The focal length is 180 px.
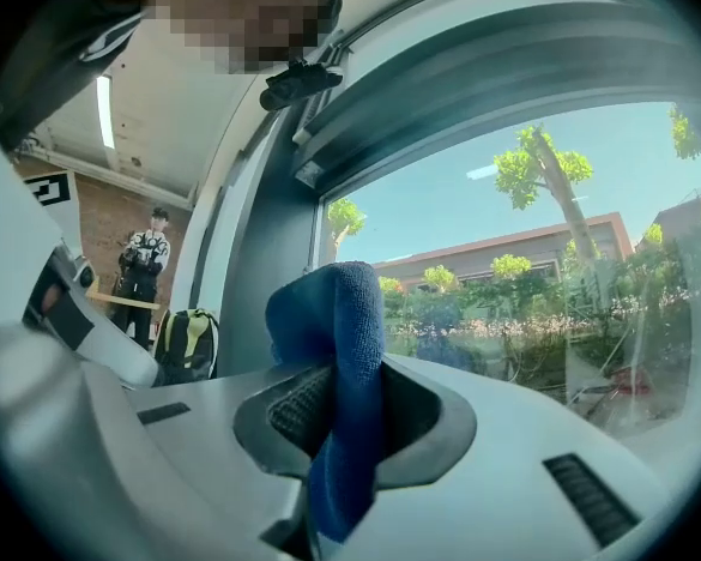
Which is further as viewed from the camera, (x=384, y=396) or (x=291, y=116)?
(x=291, y=116)

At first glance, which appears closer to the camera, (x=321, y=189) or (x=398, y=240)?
(x=398, y=240)

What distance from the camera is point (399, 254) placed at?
0.234 meters

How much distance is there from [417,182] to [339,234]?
0.491ft

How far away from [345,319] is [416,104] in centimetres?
25.8

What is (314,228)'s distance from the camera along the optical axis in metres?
0.314

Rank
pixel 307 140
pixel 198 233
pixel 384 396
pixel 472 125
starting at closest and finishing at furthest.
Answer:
pixel 384 396, pixel 472 125, pixel 307 140, pixel 198 233

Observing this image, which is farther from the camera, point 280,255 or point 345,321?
point 280,255

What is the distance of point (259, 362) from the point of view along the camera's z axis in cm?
21.6

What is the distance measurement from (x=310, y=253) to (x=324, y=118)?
23.1 centimetres

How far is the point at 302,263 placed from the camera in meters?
0.288

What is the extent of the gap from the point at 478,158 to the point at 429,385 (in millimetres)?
253

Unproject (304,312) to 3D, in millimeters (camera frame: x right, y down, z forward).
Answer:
(-28, 19, 108)

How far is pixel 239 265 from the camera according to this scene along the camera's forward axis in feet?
0.697

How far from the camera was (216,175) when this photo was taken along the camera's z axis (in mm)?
2042

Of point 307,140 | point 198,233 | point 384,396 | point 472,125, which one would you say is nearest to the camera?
point 384,396

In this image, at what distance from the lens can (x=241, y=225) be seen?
9.23 inches

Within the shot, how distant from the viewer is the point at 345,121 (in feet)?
0.652

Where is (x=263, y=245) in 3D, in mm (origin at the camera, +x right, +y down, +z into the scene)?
(-124, -49, 240)

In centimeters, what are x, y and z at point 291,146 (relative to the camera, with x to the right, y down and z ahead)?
(-11.4, -24.9, 28.2)

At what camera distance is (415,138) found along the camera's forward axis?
0.624 ft

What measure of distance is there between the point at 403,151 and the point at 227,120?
97.55 inches

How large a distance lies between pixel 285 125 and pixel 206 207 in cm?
288.0
